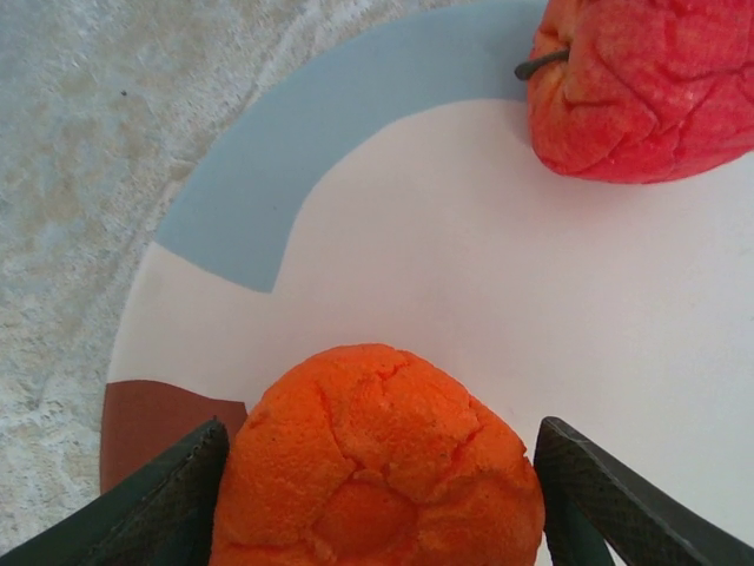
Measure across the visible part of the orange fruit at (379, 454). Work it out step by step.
Real size ≈ 5.1 cm
Opposite edges: (230, 454), (524, 454)
Size in pixels = 524 − 230 = 294 px
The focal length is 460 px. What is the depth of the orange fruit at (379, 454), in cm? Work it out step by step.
Depth = focal length × real size ÷ size in pixels = 460 × 5.1 ÷ 294 = 8.0 cm
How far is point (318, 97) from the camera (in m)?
0.130
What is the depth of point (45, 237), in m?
0.120
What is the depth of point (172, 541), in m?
0.077
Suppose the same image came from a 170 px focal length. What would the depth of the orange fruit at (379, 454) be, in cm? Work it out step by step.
Depth = focal length × real size ÷ size in pixels = 170 × 5.1 ÷ 294 = 2.9 cm
